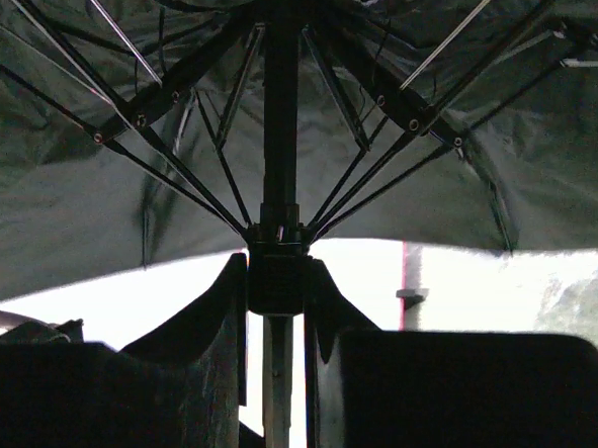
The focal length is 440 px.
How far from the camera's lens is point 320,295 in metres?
0.107

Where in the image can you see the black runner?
[276, 241]

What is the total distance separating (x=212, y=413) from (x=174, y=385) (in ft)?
0.065

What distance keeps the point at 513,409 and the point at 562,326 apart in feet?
1.706

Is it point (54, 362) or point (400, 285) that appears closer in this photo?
point (54, 362)

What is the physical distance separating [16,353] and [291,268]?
0.099 meters

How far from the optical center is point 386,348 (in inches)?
1.40

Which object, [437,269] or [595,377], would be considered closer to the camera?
[595,377]

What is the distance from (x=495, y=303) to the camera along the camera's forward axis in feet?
1.838

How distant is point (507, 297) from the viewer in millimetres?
548

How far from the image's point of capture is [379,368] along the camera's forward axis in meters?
0.034

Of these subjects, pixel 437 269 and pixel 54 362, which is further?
pixel 437 269

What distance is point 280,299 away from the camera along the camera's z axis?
130mm

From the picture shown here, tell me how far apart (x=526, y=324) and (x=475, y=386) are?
1.793ft

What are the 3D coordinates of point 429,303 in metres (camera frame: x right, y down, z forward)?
(0.200, 0.122, 0.672)

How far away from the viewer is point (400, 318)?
671mm

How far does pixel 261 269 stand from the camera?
13.1 centimetres

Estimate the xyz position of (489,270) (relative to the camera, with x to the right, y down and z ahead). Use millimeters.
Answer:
(259, 63, 597)
